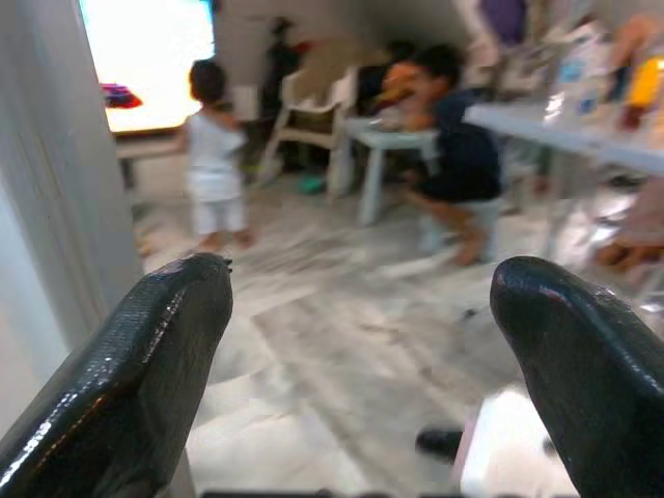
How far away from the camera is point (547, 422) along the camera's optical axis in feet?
0.265

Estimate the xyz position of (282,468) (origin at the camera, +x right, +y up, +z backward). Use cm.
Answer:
(-12.1, -52.0, -99.8)

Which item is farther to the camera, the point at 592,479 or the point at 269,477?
the point at 269,477

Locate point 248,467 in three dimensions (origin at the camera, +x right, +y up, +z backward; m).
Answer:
(-0.202, -0.518, -0.998)

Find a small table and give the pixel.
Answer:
[394,131]

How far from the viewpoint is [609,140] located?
0.972 metres

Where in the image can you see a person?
[457,156]

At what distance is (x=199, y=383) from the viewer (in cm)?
8.3

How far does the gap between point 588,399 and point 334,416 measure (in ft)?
3.733

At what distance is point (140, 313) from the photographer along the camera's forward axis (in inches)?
2.64

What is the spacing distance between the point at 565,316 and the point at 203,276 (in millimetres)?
67

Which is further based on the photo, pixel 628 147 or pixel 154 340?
pixel 628 147

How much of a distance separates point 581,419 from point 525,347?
0.019 meters

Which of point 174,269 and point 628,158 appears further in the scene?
point 628,158

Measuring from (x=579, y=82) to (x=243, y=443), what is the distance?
136.6cm

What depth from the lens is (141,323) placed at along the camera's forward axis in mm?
65

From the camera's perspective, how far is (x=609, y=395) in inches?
2.53

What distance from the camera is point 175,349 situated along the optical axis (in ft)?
0.228

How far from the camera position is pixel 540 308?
8.2 cm
